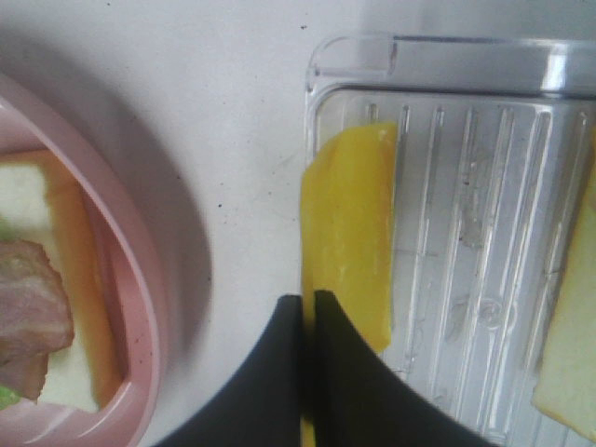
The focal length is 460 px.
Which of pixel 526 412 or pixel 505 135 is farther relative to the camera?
pixel 526 412

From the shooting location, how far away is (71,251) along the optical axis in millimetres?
176

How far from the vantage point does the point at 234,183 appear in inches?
7.22

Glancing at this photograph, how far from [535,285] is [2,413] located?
0.25m

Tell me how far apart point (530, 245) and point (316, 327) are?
0.11 meters

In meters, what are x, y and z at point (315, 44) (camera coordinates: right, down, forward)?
(0.006, -0.056, 0.162)

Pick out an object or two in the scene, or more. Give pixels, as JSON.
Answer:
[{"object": "cheese", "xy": [350, 233]}]

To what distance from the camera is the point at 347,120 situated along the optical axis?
0.17 metres

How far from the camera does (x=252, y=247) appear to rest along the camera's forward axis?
0.19 metres

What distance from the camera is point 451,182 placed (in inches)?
6.81

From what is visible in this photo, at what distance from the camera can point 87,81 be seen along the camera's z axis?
179mm

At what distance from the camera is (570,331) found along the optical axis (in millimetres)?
167

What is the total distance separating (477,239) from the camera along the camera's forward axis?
0.18 m

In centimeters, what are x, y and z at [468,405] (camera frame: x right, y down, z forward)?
(7.3, 8.5, 19.9)

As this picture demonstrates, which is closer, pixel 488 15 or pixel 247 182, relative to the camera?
pixel 488 15

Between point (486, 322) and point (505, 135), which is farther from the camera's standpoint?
point (486, 322)

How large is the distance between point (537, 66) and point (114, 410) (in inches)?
8.80

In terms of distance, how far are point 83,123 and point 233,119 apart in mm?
60
